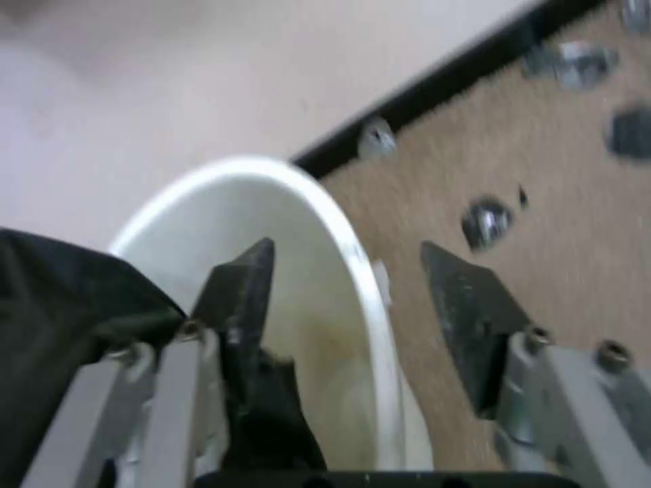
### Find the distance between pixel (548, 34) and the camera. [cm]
46.3cm

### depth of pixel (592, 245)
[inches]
14.4in

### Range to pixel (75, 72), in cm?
36.5cm

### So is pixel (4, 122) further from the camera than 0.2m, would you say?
yes

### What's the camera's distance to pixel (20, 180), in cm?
43.6cm

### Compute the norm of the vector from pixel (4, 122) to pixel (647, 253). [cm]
72.7cm

